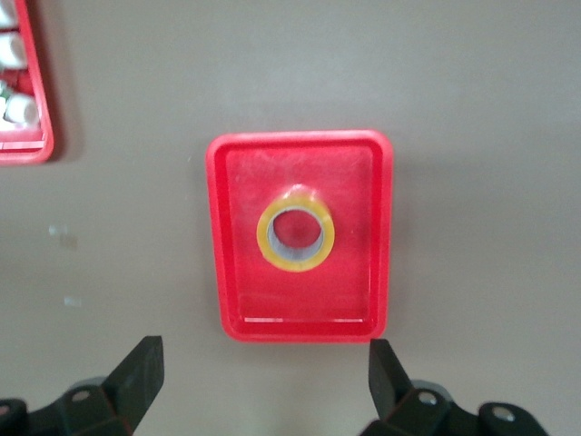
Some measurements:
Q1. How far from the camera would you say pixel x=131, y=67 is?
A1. 505 millimeters

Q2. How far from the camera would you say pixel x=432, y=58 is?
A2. 473 millimeters

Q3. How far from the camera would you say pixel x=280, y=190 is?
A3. 536 millimeters

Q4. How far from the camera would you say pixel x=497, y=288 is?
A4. 551 millimeters

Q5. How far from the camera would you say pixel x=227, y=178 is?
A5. 534 millimeters

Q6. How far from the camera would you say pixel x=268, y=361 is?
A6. 618 millimeters

